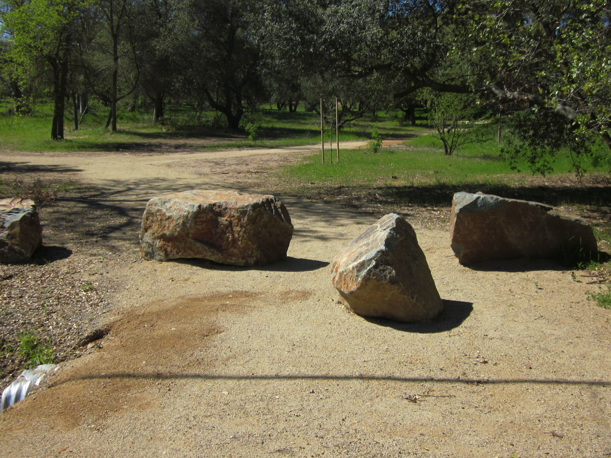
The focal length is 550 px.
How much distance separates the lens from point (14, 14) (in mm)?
17608

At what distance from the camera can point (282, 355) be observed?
14.3 feet

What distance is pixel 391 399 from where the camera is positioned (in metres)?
3.74

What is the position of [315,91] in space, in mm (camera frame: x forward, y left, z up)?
(27957, -505, 7054)

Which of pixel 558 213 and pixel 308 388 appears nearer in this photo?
pixel 308 388

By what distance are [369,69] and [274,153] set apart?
9499mm

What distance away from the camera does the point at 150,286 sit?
585 centimetres

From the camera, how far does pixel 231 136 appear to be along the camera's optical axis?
90.9 ft

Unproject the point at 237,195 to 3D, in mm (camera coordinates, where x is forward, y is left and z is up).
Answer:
(6538, 814, 404)

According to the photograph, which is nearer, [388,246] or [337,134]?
[388,246]

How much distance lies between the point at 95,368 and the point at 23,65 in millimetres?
17988

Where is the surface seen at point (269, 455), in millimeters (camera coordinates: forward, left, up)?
(3192, 209, -1316)

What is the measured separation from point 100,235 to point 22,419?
441cm

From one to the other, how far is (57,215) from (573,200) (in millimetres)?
9464

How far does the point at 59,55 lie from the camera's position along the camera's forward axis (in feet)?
61.6

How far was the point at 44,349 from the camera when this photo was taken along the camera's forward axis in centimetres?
463

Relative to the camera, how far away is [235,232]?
6.21 meters

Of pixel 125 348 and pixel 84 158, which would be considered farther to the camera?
pixel 84 158

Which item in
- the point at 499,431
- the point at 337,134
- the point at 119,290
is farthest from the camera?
the point at 337,134

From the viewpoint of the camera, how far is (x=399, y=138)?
30.7 meters

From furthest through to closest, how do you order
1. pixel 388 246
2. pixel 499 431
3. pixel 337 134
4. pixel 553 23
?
pixel 337 134 → pixel 553 23 → pixel 388 246 → pixel 499 431

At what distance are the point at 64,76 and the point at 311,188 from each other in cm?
1212

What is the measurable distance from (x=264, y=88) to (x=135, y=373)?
2837cm
